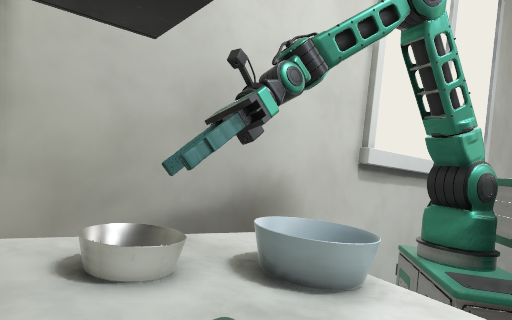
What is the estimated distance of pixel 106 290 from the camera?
0.33m

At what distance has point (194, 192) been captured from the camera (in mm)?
896

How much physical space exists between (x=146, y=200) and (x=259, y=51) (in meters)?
0.52

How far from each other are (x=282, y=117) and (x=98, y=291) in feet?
2.65

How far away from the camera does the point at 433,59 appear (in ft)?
2.48

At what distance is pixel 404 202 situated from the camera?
148.3 cm

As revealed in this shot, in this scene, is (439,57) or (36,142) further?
(439,57)

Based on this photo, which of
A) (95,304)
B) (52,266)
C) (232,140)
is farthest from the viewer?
(232,140)

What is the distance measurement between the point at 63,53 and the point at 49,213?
33.1 cm

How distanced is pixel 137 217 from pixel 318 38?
570 mm

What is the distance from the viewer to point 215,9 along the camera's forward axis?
35.55 inches

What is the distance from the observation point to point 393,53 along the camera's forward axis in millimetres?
1356

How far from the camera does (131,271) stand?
1.156 feet

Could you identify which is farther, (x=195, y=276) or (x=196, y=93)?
(x=196, y=93)

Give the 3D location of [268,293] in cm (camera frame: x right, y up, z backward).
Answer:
(1.4, -14.5, -37.1)

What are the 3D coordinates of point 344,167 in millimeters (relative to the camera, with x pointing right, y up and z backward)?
(320, -27, -1240)

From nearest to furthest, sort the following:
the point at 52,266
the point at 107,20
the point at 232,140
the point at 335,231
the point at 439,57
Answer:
the point at 107,20, the point at 52,266, the point at 335,231, the point at 439,57, the point at 232,140

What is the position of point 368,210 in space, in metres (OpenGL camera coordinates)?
(0.439, -0.197, -1.337)

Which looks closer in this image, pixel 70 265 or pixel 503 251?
pixel 70 265

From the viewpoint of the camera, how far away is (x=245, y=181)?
0.99m

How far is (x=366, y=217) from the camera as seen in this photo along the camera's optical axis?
52.43 inches

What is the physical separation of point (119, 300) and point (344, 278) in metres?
0.24

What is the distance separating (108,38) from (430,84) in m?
0.74
